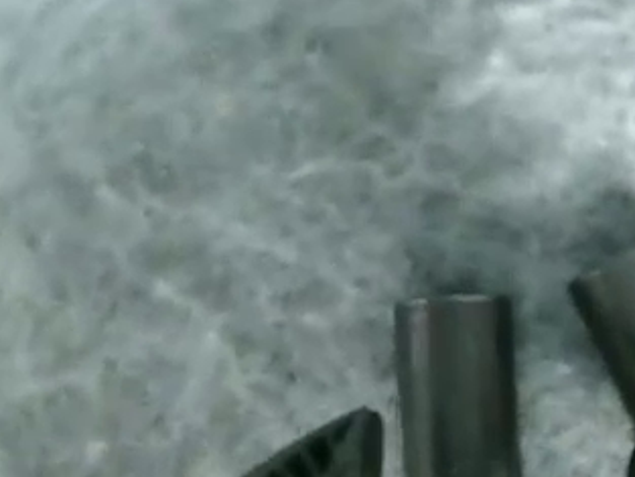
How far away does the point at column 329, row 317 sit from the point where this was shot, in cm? 14.5 centimetres.
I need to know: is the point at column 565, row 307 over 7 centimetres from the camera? Yes.
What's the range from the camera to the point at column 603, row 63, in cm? 13.7 centimetres.
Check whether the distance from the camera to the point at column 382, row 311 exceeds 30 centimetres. No.
